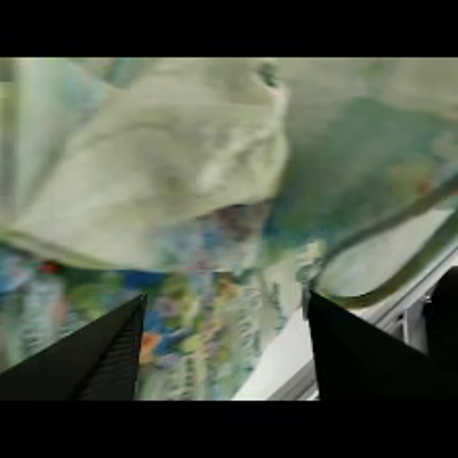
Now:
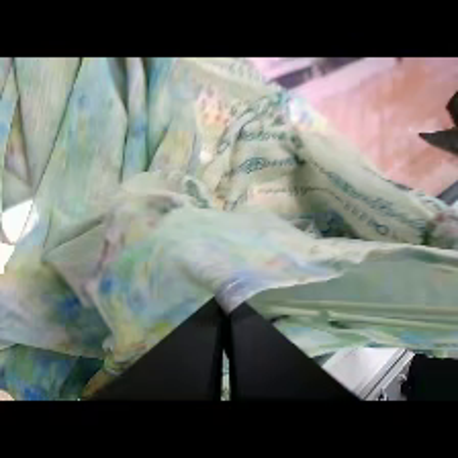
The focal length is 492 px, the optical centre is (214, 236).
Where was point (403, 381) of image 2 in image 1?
[427, 302]
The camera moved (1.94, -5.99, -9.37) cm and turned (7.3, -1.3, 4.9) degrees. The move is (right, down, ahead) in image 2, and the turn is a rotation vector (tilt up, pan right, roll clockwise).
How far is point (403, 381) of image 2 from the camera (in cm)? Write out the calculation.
In image 1: (427, 302)
Lens distortion: small
With the camera's turn undone = (427, 302) rotated by (-7.3, 1.3, -4.9) degrees = (453, 348)
Parallax in x = 453 - 403 = 50 px
Pixels from centre = 453 - 214 = 239 px
Depth = (focal length * move right - pixels from centre * move ahead) / parallax = (492 * 1.94 - 239 * (-9.37)) / 50 = (954.48 - (-2239.43)) / 50 = 3193.91 / 50 = 63.9 cm
